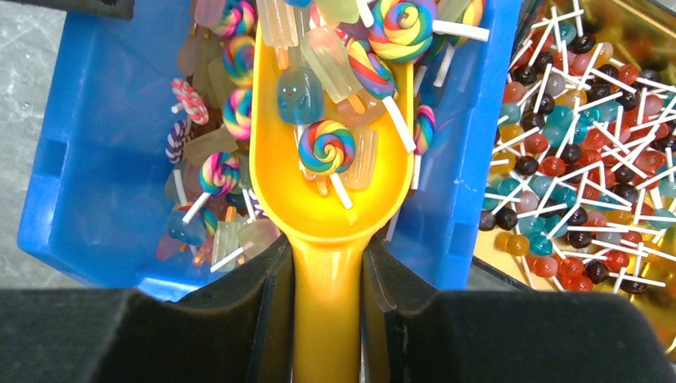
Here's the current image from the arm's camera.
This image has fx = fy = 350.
From the blue bin near (88, 183) to the orange scoop near (328, 211) it is 89mm.
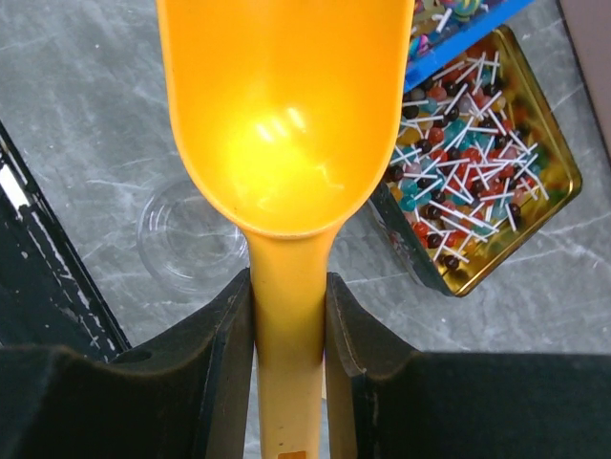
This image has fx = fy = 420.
From point (102, 338) to the scoop near (285, 115) it is 269mm.
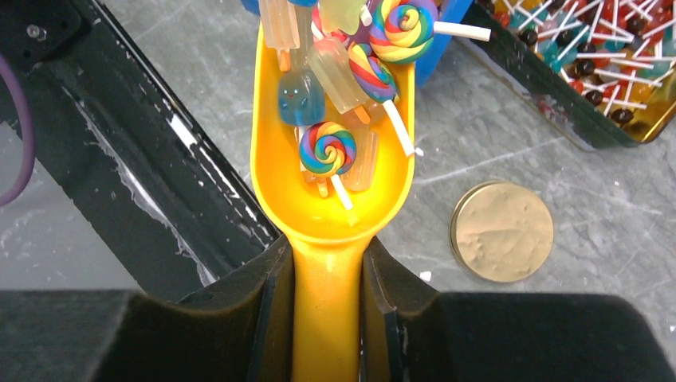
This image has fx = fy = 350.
From point (296, 33) to the round gold lid near (501, 231) it is 236mm.
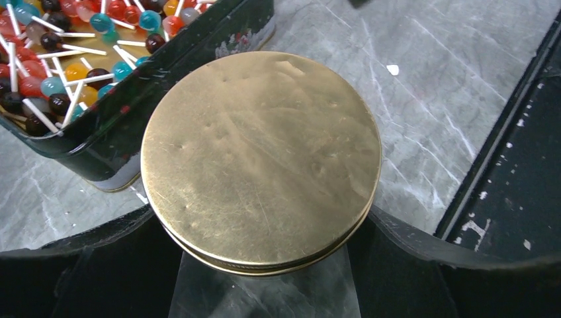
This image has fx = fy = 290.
From point (298, 71) to point (384, 273) it is 75mm.
